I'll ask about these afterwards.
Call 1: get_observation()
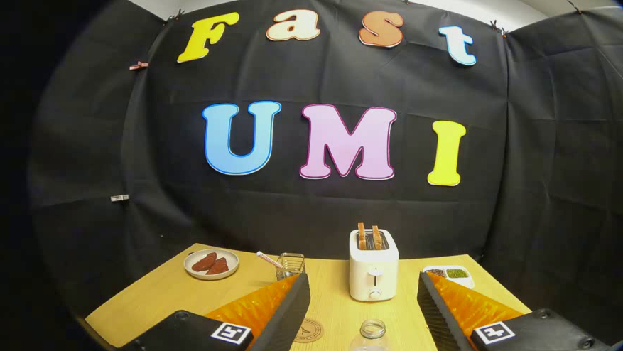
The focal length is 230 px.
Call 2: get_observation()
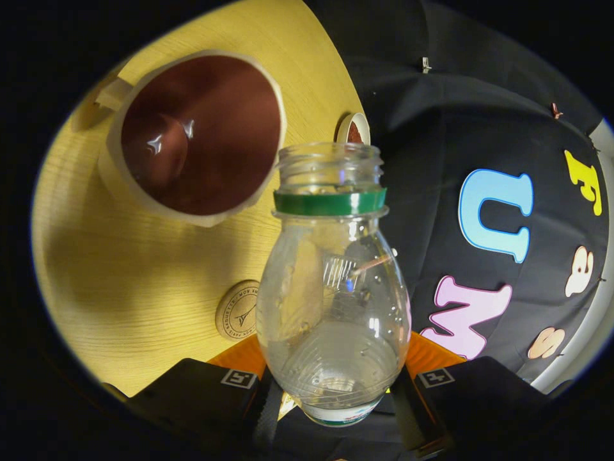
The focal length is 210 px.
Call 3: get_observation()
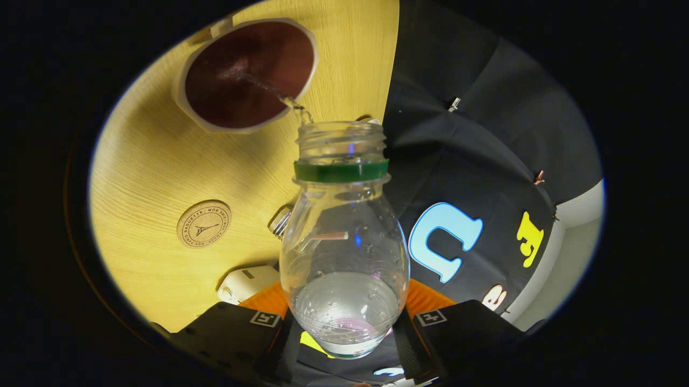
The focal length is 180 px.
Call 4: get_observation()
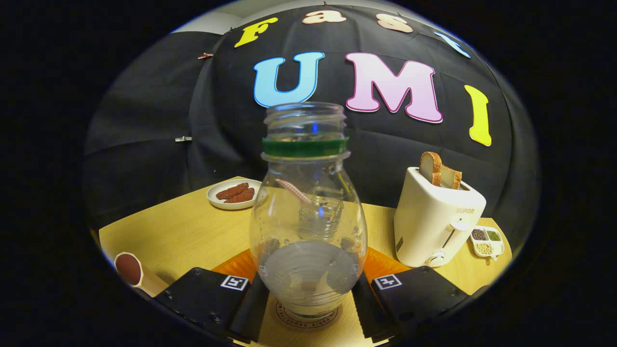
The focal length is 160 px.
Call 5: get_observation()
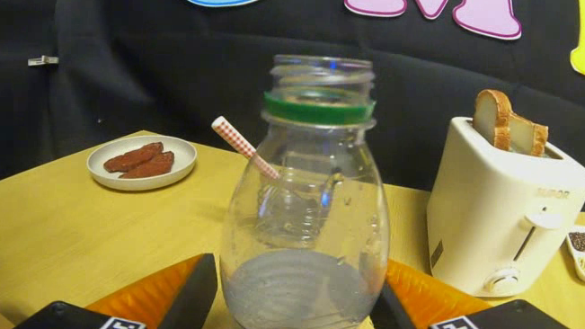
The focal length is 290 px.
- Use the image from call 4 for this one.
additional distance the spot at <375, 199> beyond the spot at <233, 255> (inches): 11.7
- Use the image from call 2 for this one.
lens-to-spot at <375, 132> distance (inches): 27.7
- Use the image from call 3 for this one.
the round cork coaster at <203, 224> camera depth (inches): 8.3
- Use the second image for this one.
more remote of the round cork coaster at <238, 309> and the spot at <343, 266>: round cork coaster at <238, 309>
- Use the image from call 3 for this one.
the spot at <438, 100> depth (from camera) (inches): 27.7
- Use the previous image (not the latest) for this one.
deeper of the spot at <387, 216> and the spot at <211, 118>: spot at <211, 118>
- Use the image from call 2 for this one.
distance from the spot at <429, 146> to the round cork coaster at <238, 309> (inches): 30.4
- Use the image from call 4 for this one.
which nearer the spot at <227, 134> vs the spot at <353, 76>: spot at <353, 76>
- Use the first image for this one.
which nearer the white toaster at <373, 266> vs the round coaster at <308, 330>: round coaster
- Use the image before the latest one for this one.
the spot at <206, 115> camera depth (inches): 28.6
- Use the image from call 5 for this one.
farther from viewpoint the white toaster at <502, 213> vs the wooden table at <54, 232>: wooden table
